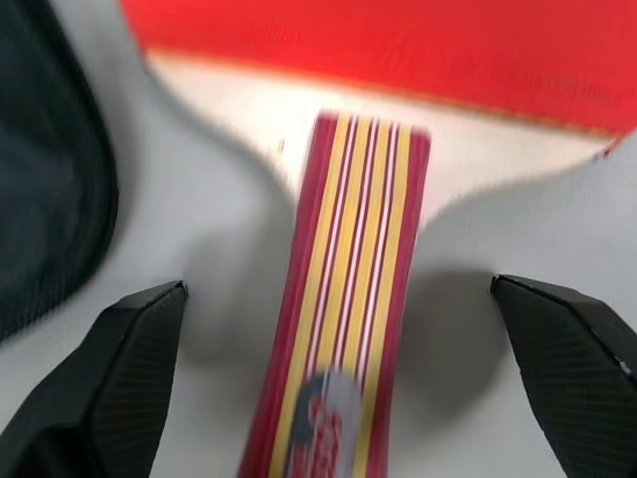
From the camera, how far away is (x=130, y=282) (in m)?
0.102

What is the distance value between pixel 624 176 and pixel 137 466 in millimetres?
123

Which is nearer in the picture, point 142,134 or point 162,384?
point 162,384

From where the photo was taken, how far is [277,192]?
11.0cm

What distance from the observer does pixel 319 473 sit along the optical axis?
0.076 meters

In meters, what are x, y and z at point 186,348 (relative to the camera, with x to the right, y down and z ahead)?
(-0.030, 0.024, 0.100)

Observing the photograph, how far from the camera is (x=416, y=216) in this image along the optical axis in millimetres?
93

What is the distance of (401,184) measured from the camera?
0.094m

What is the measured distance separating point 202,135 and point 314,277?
0.163ft

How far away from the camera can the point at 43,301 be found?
96 millimetres

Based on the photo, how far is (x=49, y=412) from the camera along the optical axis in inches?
2.22

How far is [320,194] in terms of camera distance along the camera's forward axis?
92 mm

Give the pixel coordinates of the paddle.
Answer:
[349, 325]

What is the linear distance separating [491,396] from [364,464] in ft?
0.123

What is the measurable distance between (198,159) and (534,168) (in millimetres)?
76

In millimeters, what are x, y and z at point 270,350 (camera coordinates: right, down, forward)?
(-11, 25, 102)
